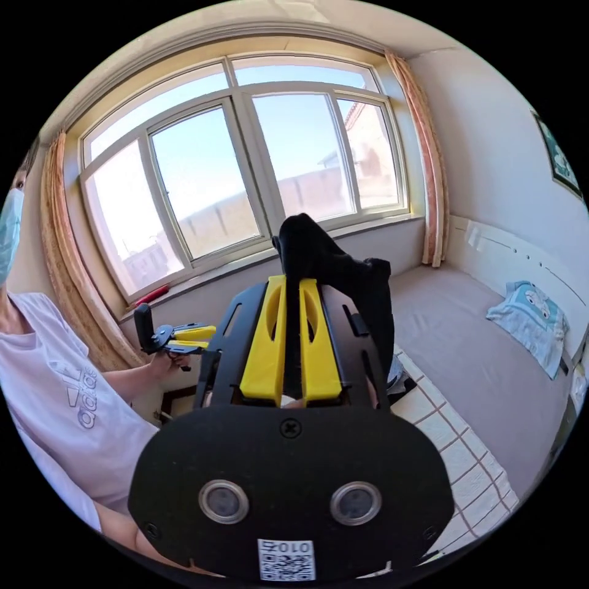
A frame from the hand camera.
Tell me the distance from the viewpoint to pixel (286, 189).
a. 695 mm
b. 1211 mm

b.

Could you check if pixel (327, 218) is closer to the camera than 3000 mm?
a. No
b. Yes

b.

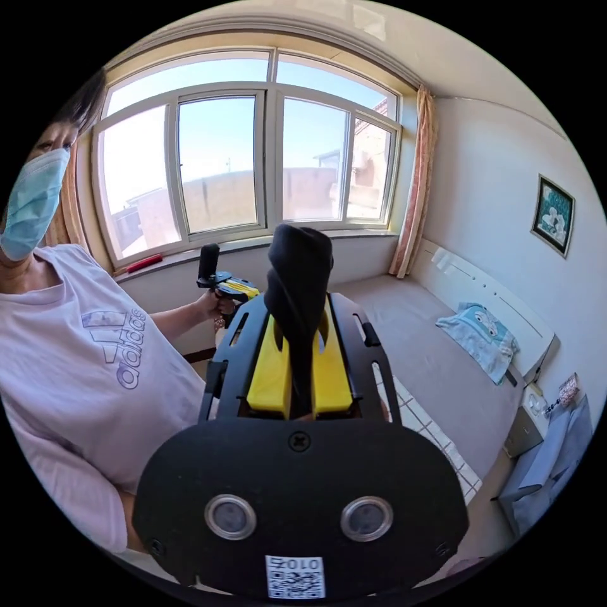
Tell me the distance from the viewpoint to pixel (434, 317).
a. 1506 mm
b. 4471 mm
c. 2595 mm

a.

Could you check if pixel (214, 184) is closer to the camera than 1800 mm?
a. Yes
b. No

a.

